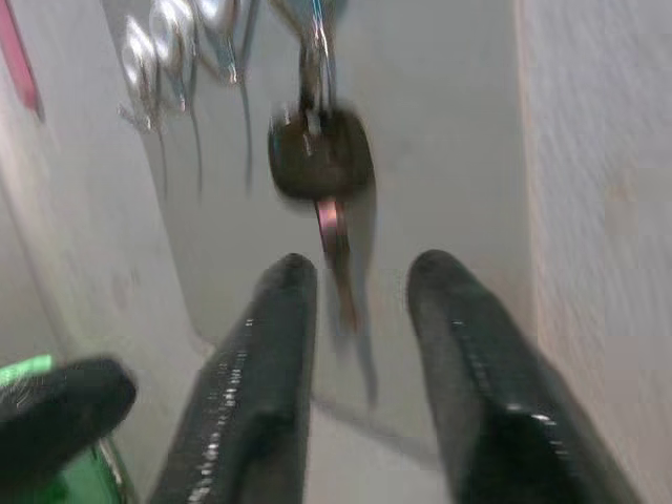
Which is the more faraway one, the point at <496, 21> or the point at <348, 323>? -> point at <348, 323>
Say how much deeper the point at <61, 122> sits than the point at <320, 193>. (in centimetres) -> 37.9
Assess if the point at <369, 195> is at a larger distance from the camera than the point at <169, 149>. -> nope
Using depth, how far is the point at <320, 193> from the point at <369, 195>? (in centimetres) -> 1.7
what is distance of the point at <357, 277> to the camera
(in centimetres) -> 16.0
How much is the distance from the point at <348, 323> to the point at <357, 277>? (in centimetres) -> 2.4
